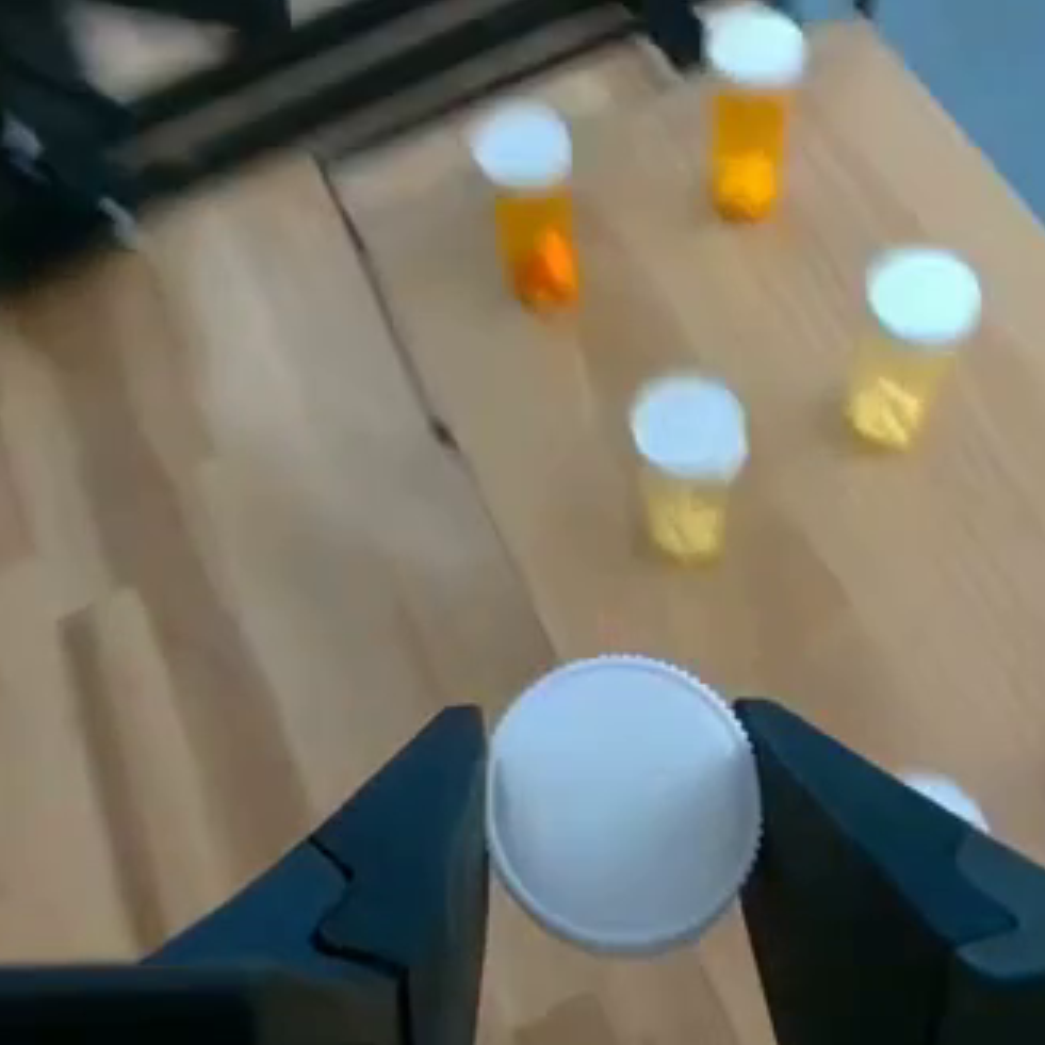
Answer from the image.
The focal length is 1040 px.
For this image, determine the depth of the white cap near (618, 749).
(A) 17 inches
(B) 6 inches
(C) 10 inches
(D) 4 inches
(D) 4 inches
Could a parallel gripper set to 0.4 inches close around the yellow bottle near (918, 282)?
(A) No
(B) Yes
(A) No
